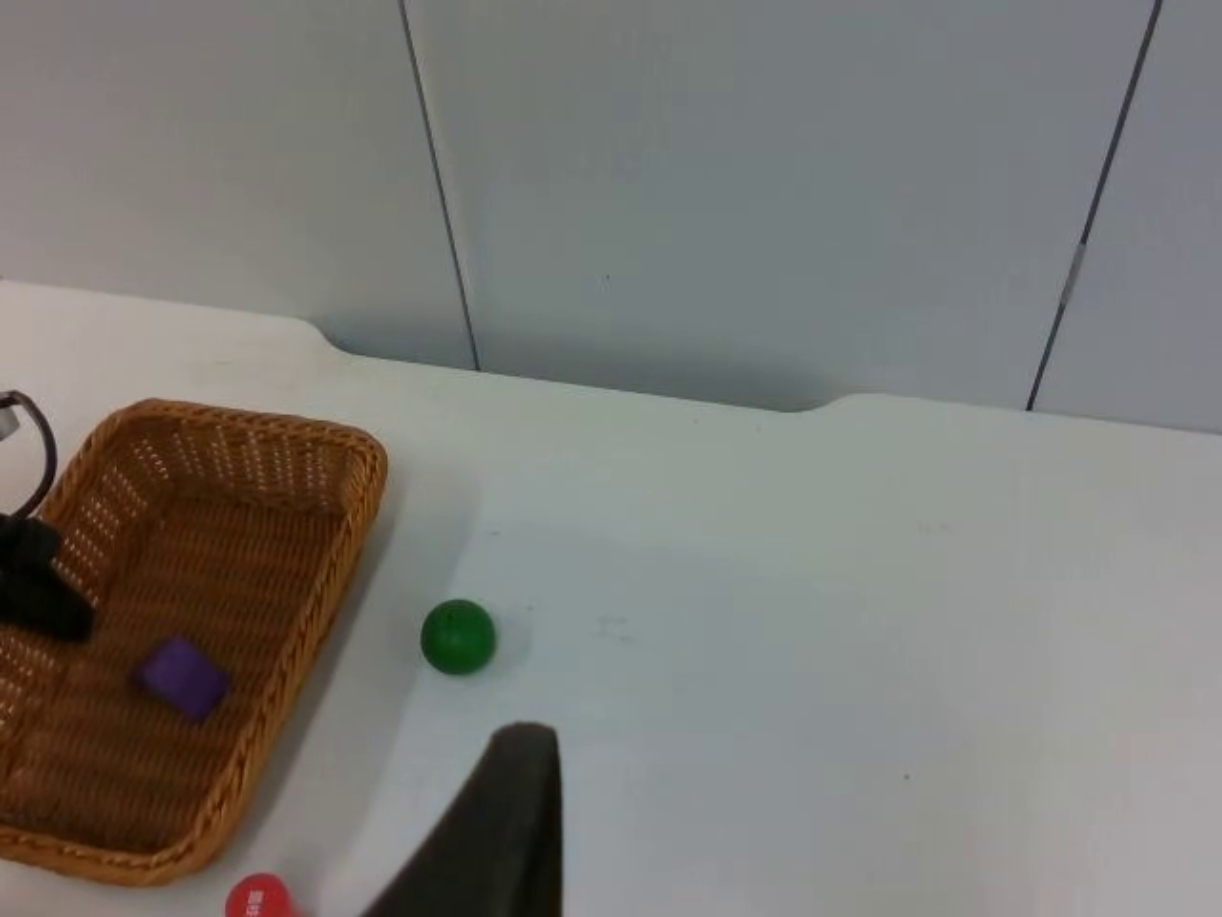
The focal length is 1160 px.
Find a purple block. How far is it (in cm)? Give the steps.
Location: (176, 673)
Edges: (153, 653), (217, 706)
Size in pixels = √((217 − 153)² + (706 − 653)²) = 83 px
Real size ≈ 4.6 cm
Depth = focal length × real size ÷ size in pixels = 1160 × 4.6 ÷ 83 = 64.3 cm
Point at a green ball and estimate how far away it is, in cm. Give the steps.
Location: (461, 631)
Edges: (421, 637), (495, 637)
Size in pixels = 495 − 421 = 74 px
Real size ≈ 4.3 cm
Depth = focal length × real size ÷ size in pixels = 1160 × 4.3 ÷ 74 = 67.4 cm
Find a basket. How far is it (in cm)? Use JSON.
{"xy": [214, 524], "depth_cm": 76.7}
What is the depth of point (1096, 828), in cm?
61.2
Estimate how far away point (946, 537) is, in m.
0.736
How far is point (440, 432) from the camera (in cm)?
81.8
